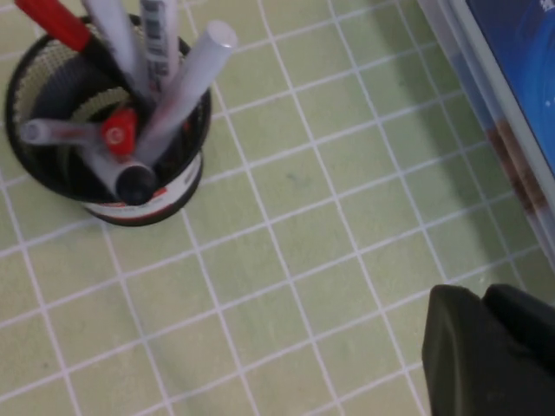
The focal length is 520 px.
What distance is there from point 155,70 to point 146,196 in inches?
2.74

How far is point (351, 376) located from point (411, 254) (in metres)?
0.087

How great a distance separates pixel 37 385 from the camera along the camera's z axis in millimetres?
302

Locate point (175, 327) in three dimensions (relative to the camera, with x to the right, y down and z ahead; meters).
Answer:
(-0.058, 0.068, 0.317)

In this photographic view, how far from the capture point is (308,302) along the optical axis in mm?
328

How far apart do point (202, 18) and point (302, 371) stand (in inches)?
9.45

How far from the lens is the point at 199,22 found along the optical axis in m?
0.356

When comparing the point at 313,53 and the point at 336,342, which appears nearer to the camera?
the point at 336,342

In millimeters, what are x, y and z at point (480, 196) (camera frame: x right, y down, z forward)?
(140, -13, 354)

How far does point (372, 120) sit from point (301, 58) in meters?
0.064

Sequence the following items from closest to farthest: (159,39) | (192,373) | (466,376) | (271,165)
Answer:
(466,376), (159,39), (192,373), (271,165)

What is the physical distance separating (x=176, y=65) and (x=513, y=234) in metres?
0.246

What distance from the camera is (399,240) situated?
13.49 inches

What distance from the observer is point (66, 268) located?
31.6 centimetres

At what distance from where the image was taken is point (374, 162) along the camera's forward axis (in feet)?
1.150

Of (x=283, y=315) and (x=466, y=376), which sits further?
(x=283, y=315)

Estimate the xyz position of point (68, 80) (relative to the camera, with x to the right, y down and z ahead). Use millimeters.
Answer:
(-102, -68, 266)

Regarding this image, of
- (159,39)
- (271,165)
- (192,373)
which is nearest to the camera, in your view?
(159,39)

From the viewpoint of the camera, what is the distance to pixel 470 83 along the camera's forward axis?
36.3cm

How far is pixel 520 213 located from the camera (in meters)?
0.355

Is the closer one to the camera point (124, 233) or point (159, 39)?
point (159, 39)

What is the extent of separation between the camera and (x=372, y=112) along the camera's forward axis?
35.7 centimetres

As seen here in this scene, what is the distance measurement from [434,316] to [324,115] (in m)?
0.258
